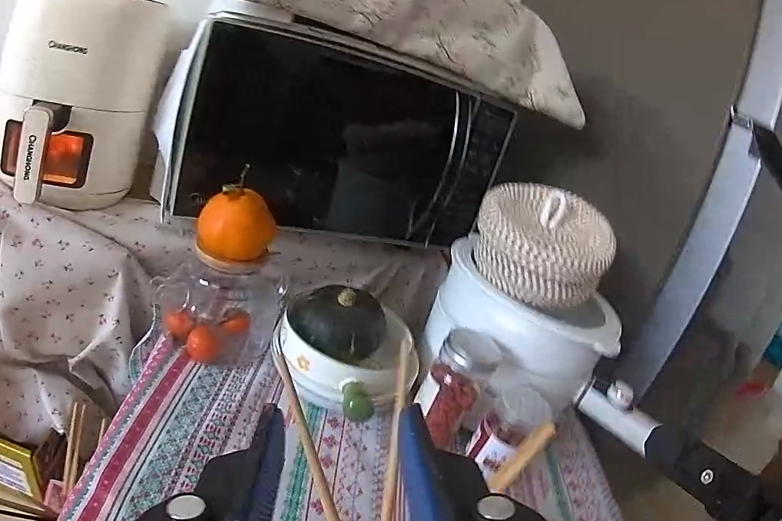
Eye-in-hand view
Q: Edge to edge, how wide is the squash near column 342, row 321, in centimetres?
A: 10.7cm
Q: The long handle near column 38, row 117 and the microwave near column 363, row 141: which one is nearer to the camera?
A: The long handle
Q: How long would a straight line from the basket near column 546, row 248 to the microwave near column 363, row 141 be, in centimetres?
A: 27.8cm
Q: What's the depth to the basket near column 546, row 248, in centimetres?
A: 43.9cm
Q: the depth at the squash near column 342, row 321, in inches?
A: 20.2in
